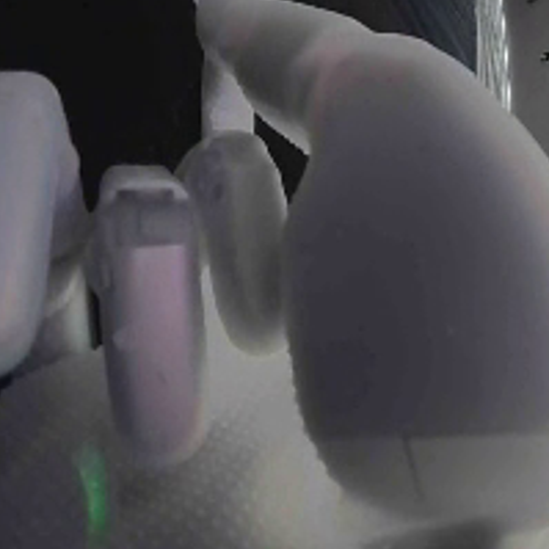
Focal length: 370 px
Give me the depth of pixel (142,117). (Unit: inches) 26.4 in
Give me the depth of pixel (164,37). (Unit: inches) 27.2 in
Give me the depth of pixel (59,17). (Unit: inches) 21.6 in
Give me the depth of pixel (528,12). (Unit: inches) 69.3 in
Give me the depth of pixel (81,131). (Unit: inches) 23.5 in
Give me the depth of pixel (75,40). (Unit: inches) 22.6 in
